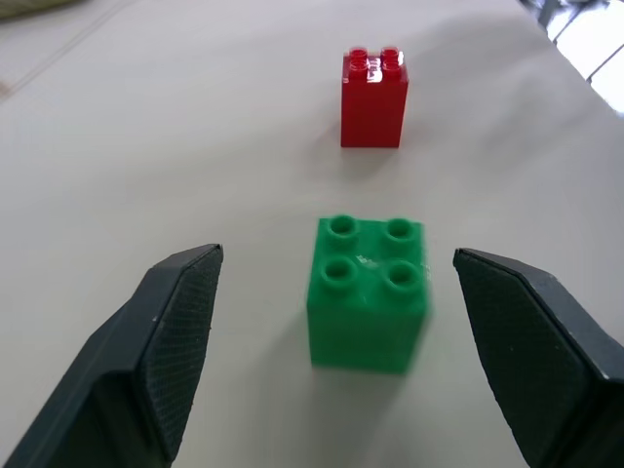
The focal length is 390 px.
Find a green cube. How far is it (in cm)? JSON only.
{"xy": [370, 292], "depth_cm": 9.9}
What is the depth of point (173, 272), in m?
0.076
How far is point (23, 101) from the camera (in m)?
0.277
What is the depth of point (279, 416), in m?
0.111
